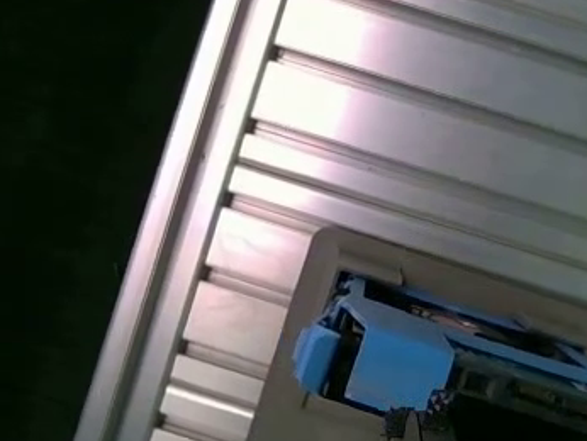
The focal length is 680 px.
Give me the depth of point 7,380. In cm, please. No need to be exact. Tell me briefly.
Point 7,380 sits 124cm from the camera.
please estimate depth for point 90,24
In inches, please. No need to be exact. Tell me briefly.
The camera is separated from point 90,24 by 47in.
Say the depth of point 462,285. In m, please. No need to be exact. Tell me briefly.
The z-distance from the camera to point 462,285 is 0.33m.
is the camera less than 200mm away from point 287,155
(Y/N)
N
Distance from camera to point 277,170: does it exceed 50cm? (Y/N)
N
